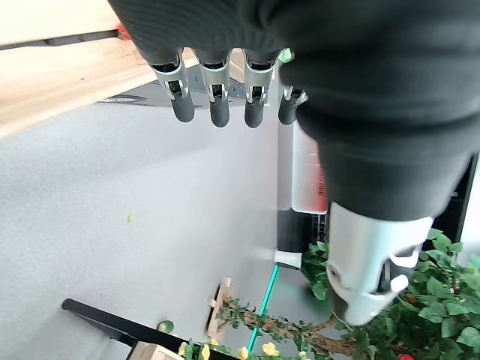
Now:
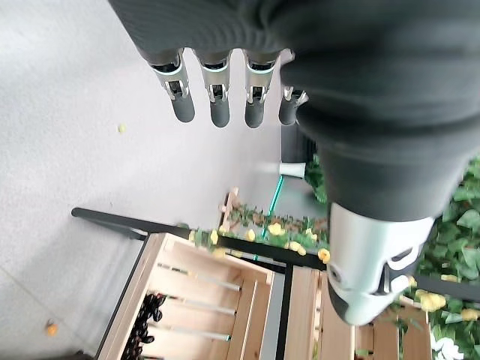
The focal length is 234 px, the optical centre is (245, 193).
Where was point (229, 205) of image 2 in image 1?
[219, 299]
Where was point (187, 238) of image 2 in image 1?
[177, 351]
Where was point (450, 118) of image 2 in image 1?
on the gripper
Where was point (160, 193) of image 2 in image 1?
[153, 283]
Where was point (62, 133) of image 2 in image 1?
[78, 224]
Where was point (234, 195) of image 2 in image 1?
[226, 287]
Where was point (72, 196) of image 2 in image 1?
[67, 287]
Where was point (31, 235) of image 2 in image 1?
[16, 328]
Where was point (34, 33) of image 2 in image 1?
[80, 142]
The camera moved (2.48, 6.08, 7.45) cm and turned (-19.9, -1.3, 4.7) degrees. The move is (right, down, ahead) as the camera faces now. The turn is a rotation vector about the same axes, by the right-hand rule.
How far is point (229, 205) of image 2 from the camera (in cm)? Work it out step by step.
In image 1: (219, 299)
Lens distortion: small
With the camera's turn undone = (219, 299) rotated by (19.9, 1.3, -4.7) degrees = (231, 213)
Shift in y = 213 − 205 = 8 px, too small to triangulate
Depth ≈ 183.4 cm
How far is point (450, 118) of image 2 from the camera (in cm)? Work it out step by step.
In image 1: it moves with the camera, so can't triangulate
Depth ≈ 5.4 cm
